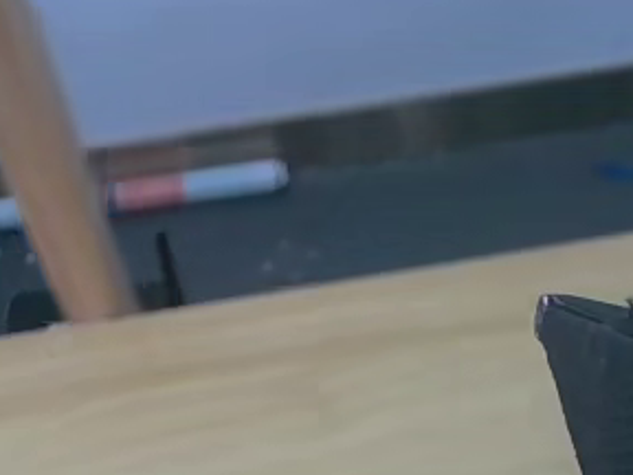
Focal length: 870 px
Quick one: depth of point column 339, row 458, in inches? I'd estimate 10.9 in.
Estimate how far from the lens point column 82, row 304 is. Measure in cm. Roughly 34.5 cm from the viewpoint.
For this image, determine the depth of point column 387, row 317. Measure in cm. I'd estimate 31.6 cm.
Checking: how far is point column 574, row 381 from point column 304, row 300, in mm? 225 mm or so.
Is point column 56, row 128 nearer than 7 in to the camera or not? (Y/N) N.
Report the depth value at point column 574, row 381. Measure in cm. Estimated at 10.2 cm.
